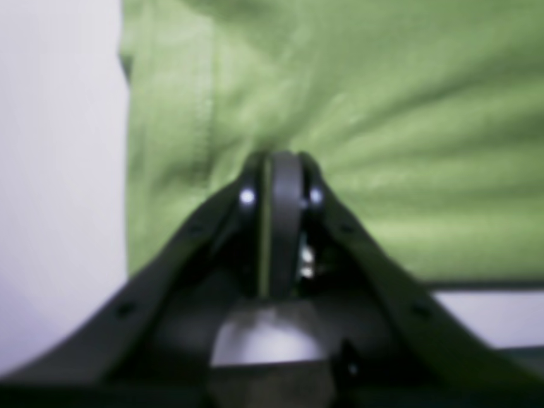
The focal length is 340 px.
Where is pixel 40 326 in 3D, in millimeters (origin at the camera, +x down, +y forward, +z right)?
(48, 135, -91)

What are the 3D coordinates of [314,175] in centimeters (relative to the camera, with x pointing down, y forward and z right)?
(-0.8, 9.9, 1.2)

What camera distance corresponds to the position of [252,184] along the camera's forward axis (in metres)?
0.099

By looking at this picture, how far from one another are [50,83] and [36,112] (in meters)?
0.012

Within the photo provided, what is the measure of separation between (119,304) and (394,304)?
0.051m

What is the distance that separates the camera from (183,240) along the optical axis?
83 millimetres

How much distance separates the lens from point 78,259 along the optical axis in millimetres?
127

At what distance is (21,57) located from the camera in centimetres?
11.2

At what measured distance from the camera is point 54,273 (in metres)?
0.130

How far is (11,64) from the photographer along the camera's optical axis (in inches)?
4.45

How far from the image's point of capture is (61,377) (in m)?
0.049

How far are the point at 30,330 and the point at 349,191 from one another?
0.448ft

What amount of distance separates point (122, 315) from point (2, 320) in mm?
115

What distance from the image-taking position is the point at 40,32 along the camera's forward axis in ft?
0.364

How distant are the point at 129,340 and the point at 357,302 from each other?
0.046 metres

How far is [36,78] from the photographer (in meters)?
0.114

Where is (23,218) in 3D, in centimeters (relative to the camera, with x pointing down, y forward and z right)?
(0.5, 12.7, -9.2)

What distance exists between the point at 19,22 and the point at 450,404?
14.8 cm
